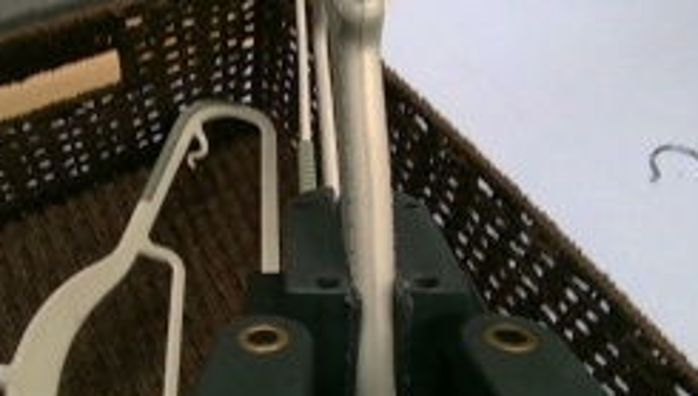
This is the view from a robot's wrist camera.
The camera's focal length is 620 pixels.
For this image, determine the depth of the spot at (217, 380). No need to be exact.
Roughly 6 centimetres.
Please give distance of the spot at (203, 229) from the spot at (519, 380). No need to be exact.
Roughly 31 centimetres.
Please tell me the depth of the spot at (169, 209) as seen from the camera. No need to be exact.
Somewhere near 37 centimetres.
